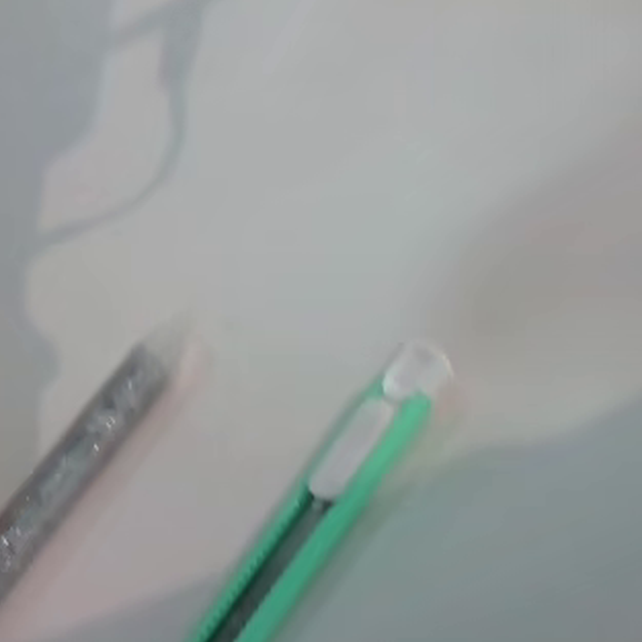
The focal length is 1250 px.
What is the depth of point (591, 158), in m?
0.33
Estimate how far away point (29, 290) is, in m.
0.37
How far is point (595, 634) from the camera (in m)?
0.27
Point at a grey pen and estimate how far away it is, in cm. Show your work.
Pixel: (46, 497)
Edge pixels: (6, 507), (48, 540)
Size in pixels = √((48 − 6)² + (540 − 507)²) = 53 px
Real size ≈ 1.3 cm
Distance from the camera = focal length × real size / size in pixels = 1250 × 1.3 / 53 = 30.7 cm
